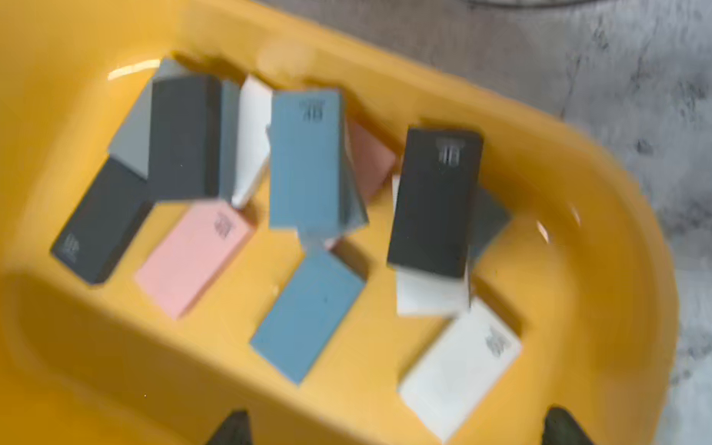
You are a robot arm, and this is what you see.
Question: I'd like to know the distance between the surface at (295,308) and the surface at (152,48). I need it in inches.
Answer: about 4.8 inches

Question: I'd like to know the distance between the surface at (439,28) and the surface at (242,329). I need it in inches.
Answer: about 5.7 inches

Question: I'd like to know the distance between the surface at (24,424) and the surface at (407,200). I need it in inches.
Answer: about 6.4 inches

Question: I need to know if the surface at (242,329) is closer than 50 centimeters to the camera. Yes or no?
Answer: yes

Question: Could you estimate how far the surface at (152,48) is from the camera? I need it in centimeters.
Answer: about 22.7 centimeters

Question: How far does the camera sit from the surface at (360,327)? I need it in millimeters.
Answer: about 211 millimeters

